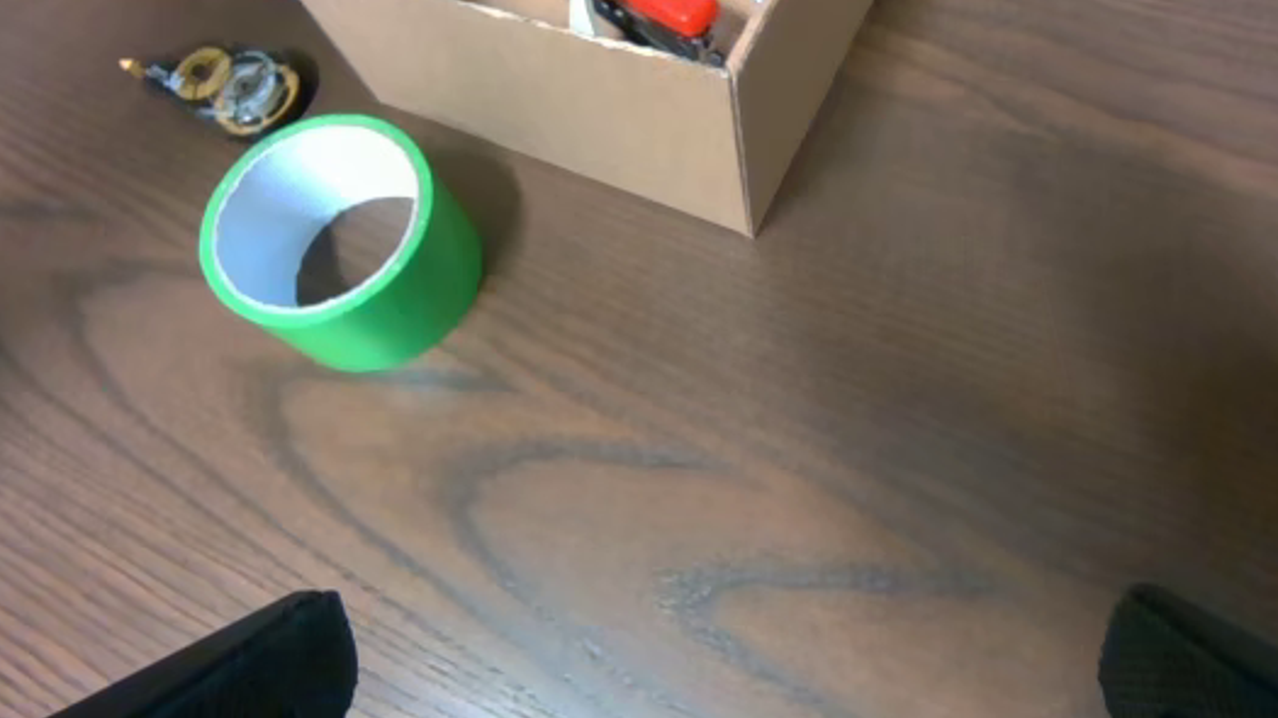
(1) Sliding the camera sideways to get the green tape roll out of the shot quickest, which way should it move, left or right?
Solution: Right
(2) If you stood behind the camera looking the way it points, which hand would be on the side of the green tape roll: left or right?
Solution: Left
